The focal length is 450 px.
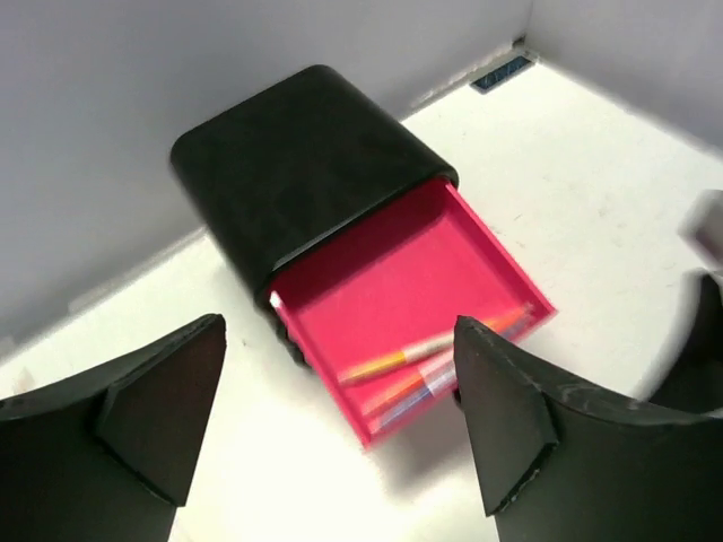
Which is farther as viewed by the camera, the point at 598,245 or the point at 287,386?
the point at 598,245

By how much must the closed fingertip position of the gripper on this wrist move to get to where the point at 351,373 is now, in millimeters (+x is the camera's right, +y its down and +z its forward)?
(5, 58, 189)

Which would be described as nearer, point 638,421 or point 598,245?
point 638,421

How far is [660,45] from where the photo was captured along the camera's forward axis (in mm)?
569

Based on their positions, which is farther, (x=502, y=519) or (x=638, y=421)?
(x=502, y=519)

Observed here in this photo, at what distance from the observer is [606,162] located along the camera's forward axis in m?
0.559

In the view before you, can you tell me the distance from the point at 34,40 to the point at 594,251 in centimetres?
57.8

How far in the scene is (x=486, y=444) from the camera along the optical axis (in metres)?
0.112

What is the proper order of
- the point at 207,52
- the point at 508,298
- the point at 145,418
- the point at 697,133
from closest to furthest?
the point at 145,418, the point at 508,298, the point at 207,52, the point at 697,133

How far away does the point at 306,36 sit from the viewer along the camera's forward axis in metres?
0.508

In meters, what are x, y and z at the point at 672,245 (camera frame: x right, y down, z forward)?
(0.353, -0.033, 0.484)

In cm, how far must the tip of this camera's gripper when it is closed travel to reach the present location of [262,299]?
19.9

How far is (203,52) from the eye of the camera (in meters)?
0.454

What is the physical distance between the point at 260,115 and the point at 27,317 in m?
0.404

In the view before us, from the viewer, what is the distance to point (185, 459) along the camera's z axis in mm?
116

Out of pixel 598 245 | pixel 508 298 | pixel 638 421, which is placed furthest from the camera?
pixel 598 245

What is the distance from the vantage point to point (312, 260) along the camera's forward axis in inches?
13.75

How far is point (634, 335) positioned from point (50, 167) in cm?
61.2

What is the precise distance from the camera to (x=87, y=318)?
543mm

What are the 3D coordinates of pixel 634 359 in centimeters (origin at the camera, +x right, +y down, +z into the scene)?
(27.4, 8.2, 42.7)

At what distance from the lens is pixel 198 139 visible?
1.340ft

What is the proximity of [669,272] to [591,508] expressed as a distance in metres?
0.506

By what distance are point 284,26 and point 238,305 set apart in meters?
0.318

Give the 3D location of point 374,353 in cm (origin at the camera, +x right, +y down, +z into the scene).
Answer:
(1.7, 6.1, 34.6)

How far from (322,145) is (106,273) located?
14.53 inches

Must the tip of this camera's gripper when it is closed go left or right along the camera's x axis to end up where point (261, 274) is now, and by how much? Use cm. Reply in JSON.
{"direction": "left", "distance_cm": 6.2}

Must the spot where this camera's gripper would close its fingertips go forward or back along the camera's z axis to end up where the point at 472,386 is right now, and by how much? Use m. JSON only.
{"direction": "back", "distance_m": 0.025}
